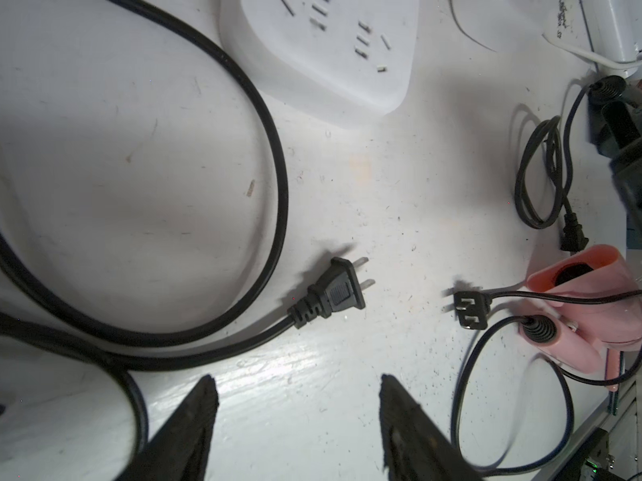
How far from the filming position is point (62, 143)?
88mm

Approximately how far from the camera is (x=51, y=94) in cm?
8.6

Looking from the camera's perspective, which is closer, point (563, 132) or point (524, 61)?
point (524, 61)

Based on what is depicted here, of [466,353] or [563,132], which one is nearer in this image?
[466,353]

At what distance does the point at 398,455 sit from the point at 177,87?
15.0cm

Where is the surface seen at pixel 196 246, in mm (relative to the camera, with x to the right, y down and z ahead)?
(-56, 2, 116)

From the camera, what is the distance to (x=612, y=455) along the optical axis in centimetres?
43.6

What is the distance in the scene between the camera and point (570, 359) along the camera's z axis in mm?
302

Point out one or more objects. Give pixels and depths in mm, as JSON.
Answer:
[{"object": "loose plug", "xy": [338, 291], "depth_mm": 145}]

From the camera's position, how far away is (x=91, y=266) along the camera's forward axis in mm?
94

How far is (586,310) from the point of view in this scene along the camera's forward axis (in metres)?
0.284

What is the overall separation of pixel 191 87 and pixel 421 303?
19.1cm

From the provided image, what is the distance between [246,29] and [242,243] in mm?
82

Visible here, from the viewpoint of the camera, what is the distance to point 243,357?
0.428 ft

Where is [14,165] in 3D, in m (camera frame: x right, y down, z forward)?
(-0.103, -0.024, 0.081)

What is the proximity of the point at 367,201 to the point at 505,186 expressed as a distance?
0.586 feet

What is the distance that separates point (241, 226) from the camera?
12.7 cm

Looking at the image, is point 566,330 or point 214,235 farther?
point 566,330
